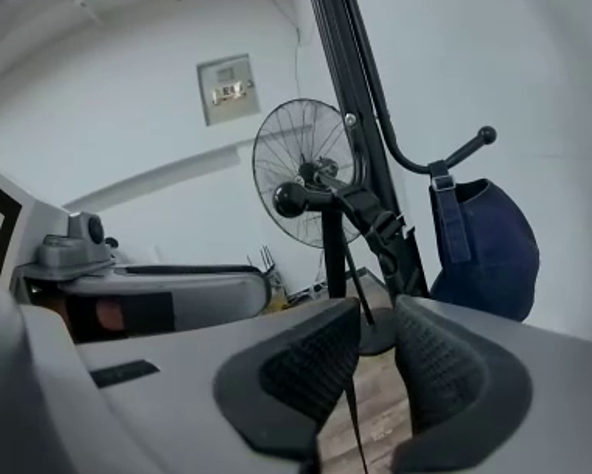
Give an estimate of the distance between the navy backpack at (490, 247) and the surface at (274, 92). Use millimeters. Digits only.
2287
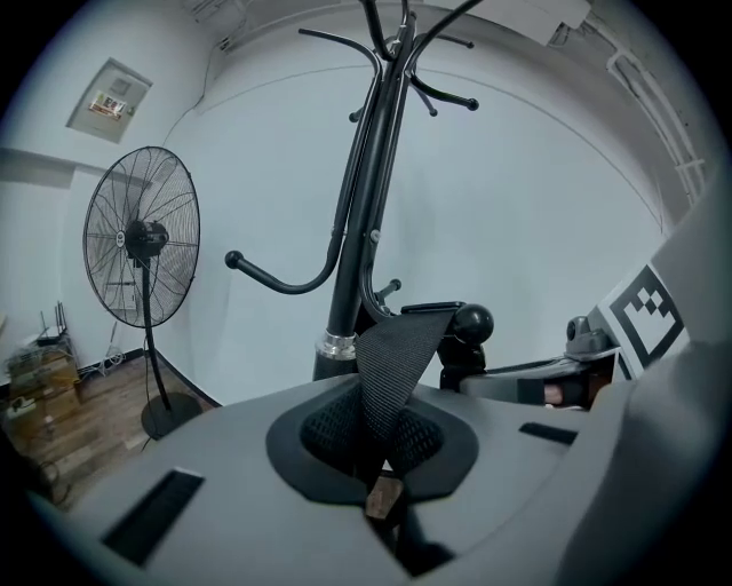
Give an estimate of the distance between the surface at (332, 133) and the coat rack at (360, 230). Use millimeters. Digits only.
776
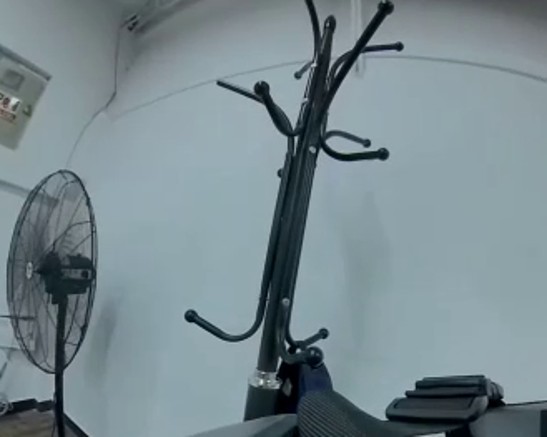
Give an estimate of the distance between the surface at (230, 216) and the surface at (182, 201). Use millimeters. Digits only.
306
